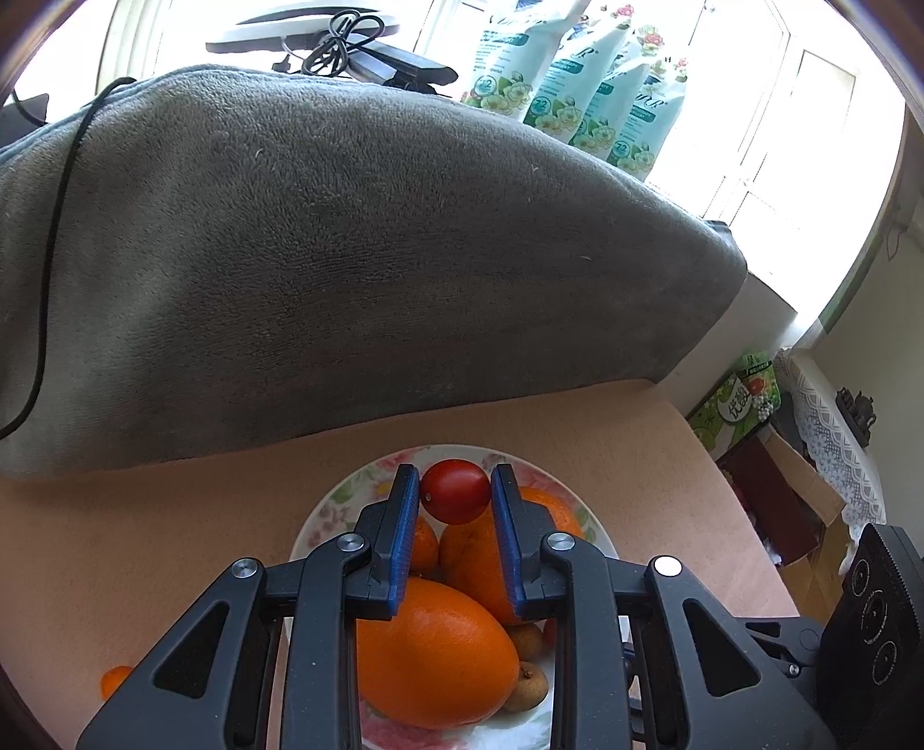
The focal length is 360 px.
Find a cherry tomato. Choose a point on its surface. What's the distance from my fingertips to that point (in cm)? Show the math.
Where the fingertips would meet: pixel (454, 475), depth ≈ 13.1 cm
Cherry tomato: pixel (455, 491), depth ≈ 11.5 cm
Forward = object depth - fingertip depth = 11.5 - 13.1 = -1.6 cm
Right of the fingertips ≈ 0.0 cm
Down from the fingertips ≈ 0.1 cm
Straight-line distance = √(forward² + right² + down²) = √((-1.6)² + 0.0² + 0.1²) = 1.6 cm
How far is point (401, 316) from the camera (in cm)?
14.8
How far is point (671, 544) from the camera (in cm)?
22.7
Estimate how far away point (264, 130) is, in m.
0.075
